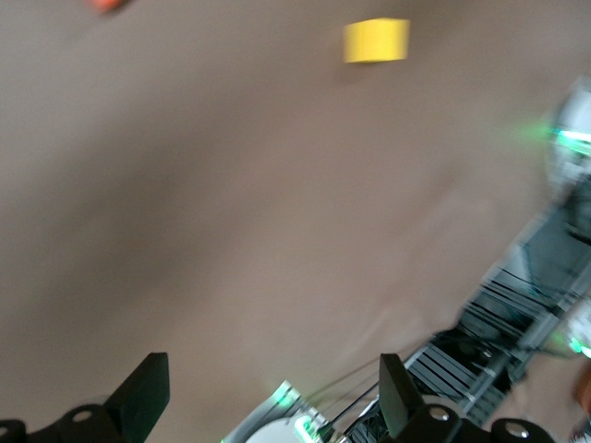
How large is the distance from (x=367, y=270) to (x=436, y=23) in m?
0.427

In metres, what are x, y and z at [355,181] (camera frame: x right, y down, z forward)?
(0.091, -0.072, 0.580)

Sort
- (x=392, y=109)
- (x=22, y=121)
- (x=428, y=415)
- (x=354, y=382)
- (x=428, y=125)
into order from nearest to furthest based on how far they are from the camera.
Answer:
(x=428, y=415)
(x=22, y=121)
(x=392, y=109)
(x=428, y=125)
(x=354, y=382)

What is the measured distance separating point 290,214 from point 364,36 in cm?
26.4

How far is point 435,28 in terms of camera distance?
22.35 inches

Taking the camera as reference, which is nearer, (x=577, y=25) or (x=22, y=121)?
(x=22, y=121)

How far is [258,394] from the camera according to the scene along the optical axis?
0.618 meters

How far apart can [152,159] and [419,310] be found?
63.0 cm

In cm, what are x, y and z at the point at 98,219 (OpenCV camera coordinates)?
(-22.9, -0.8, 40.7)

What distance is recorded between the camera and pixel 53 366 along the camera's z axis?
432 mm

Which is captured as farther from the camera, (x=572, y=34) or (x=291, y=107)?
(x=572, y=34)

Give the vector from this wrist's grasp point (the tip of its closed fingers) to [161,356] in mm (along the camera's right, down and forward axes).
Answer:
(-45, -10, -21)

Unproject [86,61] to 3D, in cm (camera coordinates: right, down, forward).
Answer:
(-21.4, -16.6, 35.8)

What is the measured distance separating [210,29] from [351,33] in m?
0.200

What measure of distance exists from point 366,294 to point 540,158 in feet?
1.843

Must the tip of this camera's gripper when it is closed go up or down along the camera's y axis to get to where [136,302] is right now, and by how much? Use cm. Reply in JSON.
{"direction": "down", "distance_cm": 3.6}

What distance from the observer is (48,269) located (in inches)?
15.63

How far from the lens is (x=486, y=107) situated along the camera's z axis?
68.9 cm

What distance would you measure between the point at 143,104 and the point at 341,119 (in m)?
0.272

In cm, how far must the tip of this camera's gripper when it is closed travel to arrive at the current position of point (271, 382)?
50.9

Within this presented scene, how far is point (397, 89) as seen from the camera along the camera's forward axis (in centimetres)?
56.6

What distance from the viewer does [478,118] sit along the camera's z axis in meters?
0.688

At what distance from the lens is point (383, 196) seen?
0.623 meters

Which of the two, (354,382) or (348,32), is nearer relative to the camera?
(348,32)

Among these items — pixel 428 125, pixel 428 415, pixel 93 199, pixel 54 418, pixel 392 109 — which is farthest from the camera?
pixel 428 125

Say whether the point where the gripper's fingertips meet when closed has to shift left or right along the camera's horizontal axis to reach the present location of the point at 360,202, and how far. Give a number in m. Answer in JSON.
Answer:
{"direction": "right", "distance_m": 0.114}

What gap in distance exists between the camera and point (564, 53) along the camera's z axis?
2.503 feet
